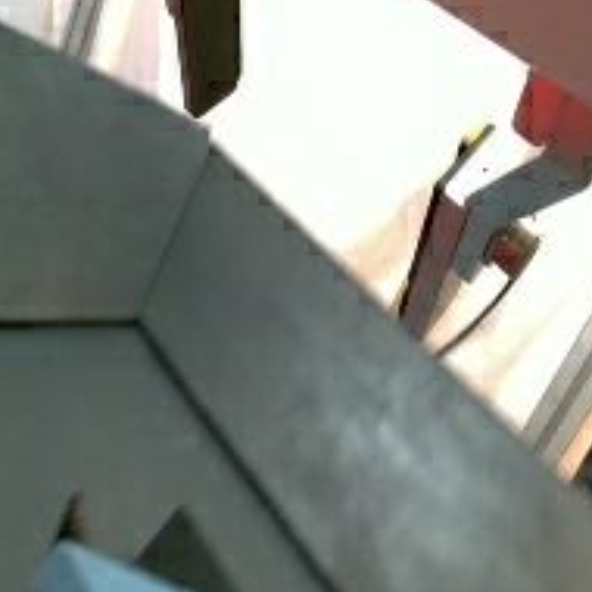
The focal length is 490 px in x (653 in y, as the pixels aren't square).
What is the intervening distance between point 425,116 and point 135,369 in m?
0.405

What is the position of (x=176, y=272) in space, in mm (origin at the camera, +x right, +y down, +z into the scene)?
(-138, -20, 556)

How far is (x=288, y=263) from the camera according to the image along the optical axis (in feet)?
1.838

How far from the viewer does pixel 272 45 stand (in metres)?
0.731

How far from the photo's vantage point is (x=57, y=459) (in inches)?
13.63

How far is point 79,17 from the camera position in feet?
3.023

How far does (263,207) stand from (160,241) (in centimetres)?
12.7

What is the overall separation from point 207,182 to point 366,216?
0.674ft

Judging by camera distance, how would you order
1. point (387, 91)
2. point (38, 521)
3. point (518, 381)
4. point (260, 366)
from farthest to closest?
point (387, 91) > point (518, 381) > point (260, 366) > point (38, 521)

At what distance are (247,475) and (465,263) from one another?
37.7 centimetres

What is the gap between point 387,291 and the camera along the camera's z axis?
60.8 cm

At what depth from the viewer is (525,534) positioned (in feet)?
1.405

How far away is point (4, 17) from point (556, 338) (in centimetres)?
98.7

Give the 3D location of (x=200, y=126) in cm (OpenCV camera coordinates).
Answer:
(-12.6, -16.9, 63.7)

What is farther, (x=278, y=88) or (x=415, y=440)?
(x=278, y=88)

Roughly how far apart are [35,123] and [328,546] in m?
0.392

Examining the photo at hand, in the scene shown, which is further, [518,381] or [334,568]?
[518,381]

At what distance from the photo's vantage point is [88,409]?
15.80 inches

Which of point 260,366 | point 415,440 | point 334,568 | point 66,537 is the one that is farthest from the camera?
point 260,366

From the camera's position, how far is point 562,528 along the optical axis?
0.431 metres

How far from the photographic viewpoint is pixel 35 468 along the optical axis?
330 mm

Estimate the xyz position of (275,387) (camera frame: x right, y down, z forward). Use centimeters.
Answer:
(-2.1, 6.9, 49.0)
